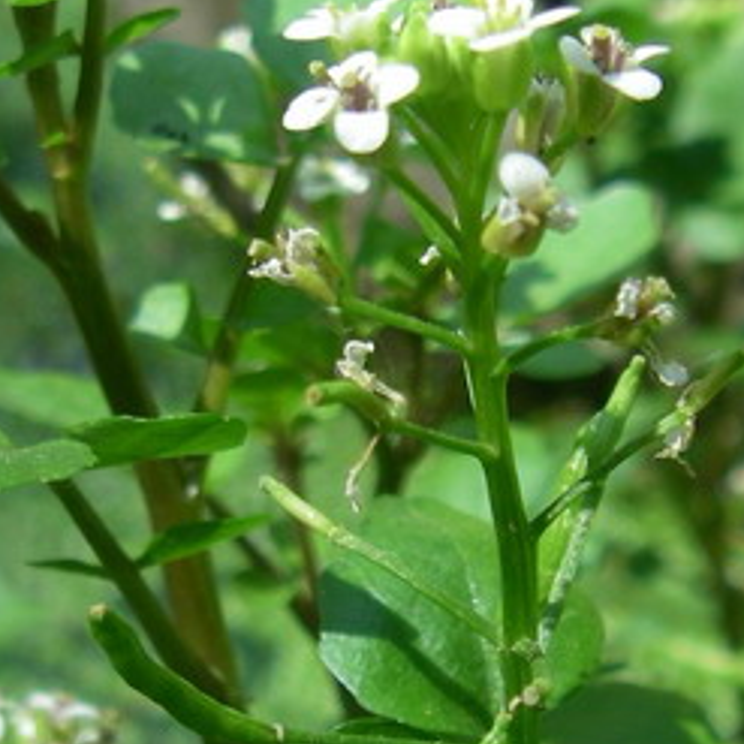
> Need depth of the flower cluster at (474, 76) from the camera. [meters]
0.17
